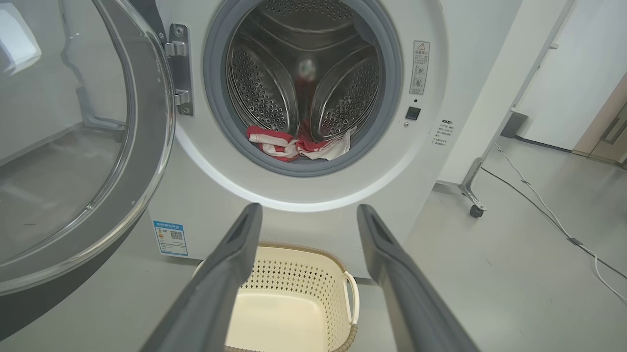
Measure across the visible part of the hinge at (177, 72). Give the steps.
Physical span ≈ 14.3 cm
Edge pixels: (174, 23), (180, 113)
Span in pixels = √((180 − 174)² + (113 − 23)²) = 90 px
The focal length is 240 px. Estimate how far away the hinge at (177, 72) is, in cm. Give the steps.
Depth = focal length × physical span ÷ span in pixels = 240 × 14.3 ÷ 90 = 38.1 cm
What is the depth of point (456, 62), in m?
0.378
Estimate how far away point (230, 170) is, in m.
0.502
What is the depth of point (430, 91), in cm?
41.0
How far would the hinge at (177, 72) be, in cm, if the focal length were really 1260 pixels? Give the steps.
Depth = focal length × physical span ÷ span in pixels = 1260 × 14.3 ÷ 90 = 200.2 cm
